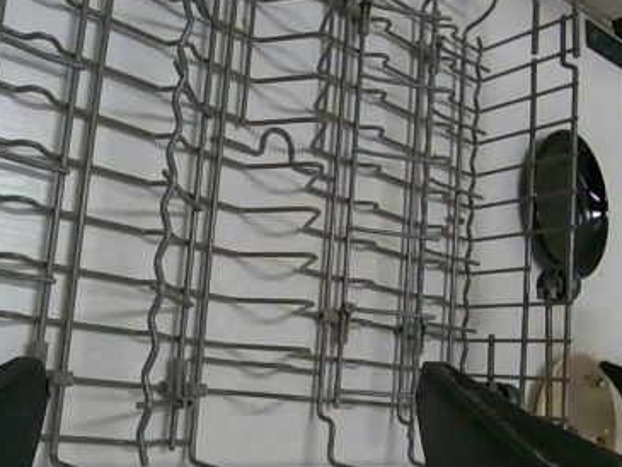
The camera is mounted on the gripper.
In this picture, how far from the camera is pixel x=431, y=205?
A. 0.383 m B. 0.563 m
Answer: B.
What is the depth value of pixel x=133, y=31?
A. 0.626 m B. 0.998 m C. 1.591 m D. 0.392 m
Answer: D.
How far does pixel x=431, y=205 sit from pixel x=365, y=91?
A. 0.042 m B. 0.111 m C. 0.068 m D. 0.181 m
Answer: B.
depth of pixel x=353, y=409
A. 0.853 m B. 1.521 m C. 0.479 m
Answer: C.
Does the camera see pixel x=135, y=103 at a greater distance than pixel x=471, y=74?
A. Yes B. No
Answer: B.
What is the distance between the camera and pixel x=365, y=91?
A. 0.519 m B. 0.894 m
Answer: A.
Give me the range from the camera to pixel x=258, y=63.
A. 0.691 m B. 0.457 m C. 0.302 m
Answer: B.
